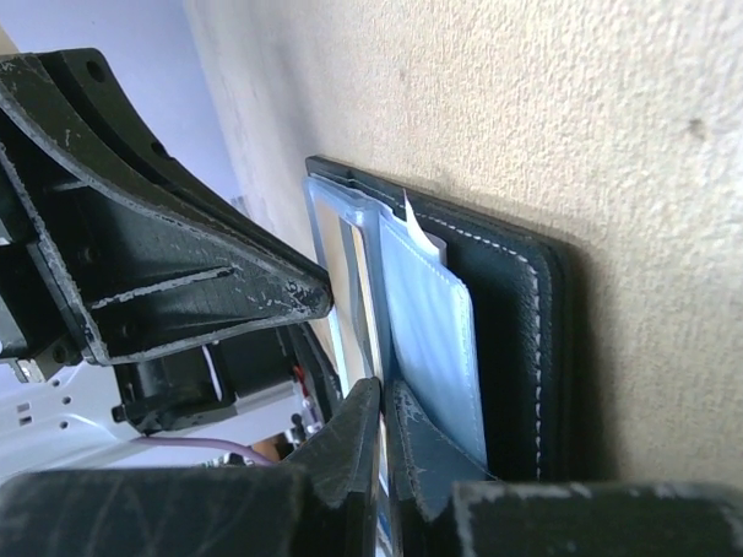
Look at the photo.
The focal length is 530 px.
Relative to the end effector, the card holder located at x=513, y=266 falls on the right.
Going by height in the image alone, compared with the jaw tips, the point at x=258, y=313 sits higher.
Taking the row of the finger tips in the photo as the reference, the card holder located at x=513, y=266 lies above it.
